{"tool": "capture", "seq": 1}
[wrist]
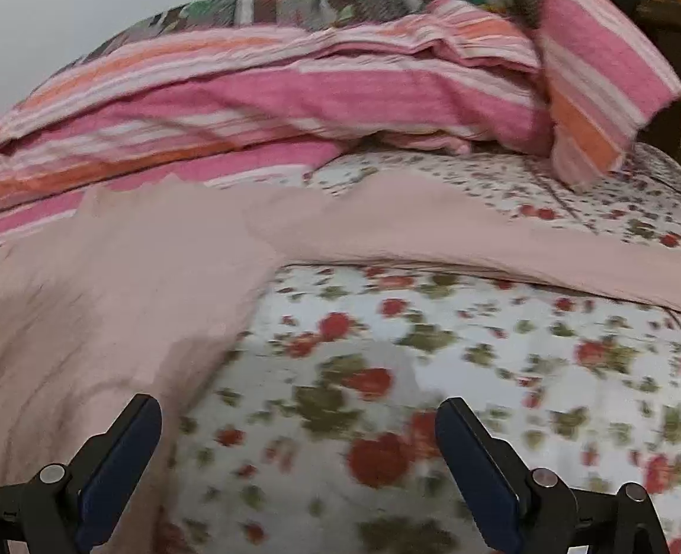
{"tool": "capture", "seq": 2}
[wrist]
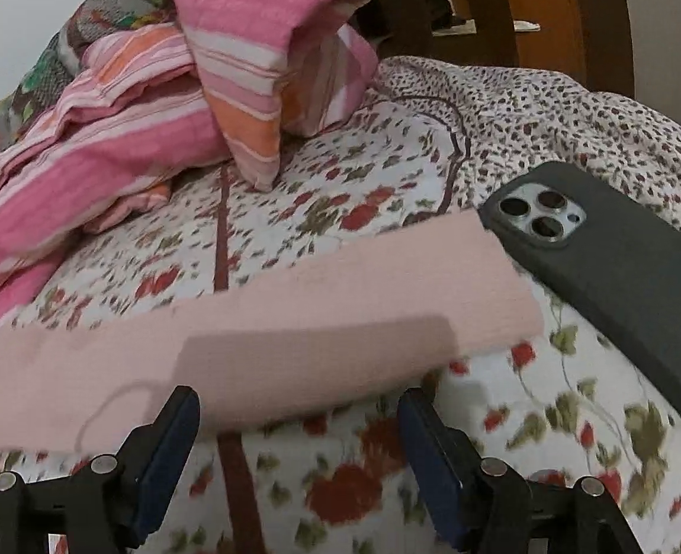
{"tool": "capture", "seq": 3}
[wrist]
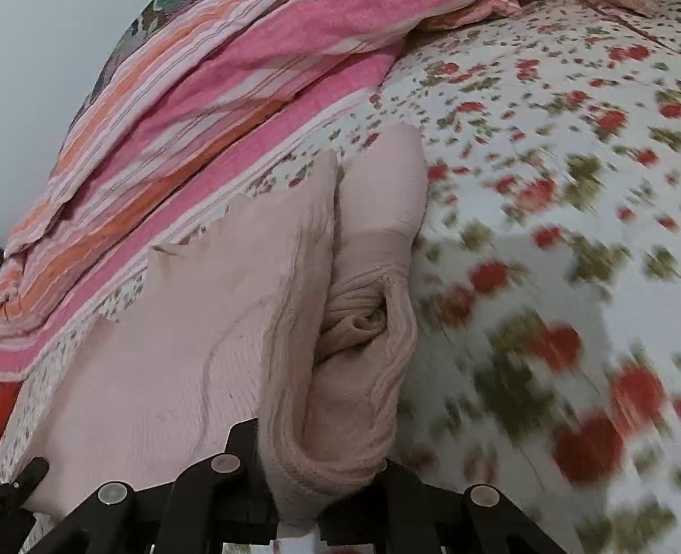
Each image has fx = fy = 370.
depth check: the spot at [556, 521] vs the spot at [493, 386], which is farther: Of the spot at [556, 521] and the spot at [493, 386], the camera is farther from the spot at [493, 386].
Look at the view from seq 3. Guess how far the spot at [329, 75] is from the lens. Judging by eye, the spot at [329, 75] is 38.2cm from the camera.
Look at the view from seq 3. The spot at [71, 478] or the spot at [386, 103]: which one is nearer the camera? Comparing how far the spot at [71, 478] and the spot at [386, 103] are from the camera, the nearer is the spot at [71, 478].
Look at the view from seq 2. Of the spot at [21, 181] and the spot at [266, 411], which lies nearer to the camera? Between the spot at [21, 181] and the spot at [266, 411], the one that comes first in depth is the spot at [266, 411].
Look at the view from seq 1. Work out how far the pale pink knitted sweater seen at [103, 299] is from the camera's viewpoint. The pale pink knitted sweater seen at [103, 299] has a depth from the camera of 20.5cm.
